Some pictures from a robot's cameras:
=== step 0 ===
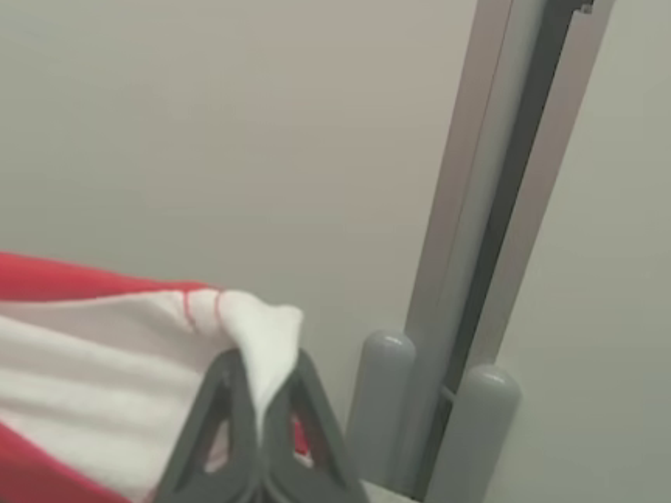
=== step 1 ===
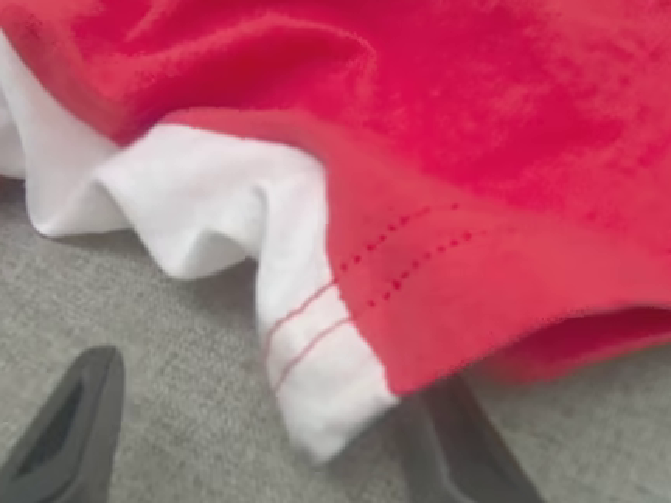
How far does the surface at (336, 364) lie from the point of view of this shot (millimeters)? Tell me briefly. 88 millimetres, roughly.
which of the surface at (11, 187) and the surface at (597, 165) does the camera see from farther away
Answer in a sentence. I think the surface at (11, 187).
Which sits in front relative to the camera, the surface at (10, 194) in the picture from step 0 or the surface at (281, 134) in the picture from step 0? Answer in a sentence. That's the surface at (281, 134) in the picture from step 0.
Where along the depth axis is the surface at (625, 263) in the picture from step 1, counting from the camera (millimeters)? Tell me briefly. 101 millimetres, roughly.
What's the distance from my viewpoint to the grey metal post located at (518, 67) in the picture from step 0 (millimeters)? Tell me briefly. Somewhere near 468 millimetres.
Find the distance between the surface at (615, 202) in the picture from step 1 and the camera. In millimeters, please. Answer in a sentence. The depth is 119 millimetres.
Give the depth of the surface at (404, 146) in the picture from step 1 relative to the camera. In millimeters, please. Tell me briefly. 129 millimetres.
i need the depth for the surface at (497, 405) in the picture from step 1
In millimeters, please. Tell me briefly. Close to 103 millimetres.
